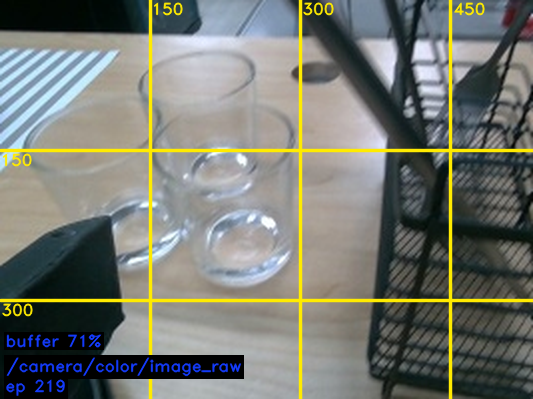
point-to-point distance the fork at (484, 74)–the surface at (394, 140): 184 mm
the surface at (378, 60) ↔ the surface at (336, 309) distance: 309 mm
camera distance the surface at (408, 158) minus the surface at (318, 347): -100 mm
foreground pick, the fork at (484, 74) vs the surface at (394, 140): the surface at (394, 140)
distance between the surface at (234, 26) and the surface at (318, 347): 2232 mm
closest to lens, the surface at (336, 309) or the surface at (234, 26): the surface at (336, 309)
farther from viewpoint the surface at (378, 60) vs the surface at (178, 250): the surface at (378, 60)
